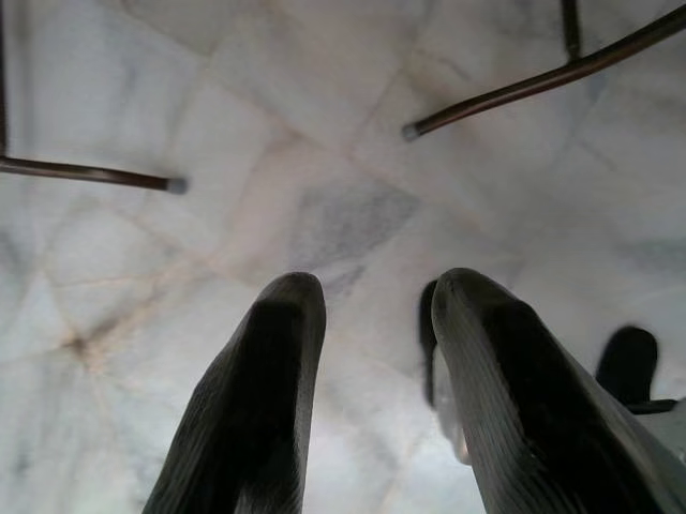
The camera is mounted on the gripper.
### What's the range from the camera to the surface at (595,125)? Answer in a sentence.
It's 657 millimetres away.

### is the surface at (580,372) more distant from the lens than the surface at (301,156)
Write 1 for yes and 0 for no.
0

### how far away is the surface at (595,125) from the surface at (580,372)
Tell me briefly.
approx 716 millimetres

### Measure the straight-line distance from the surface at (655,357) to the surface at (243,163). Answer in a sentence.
It comes to 700 millimetres.

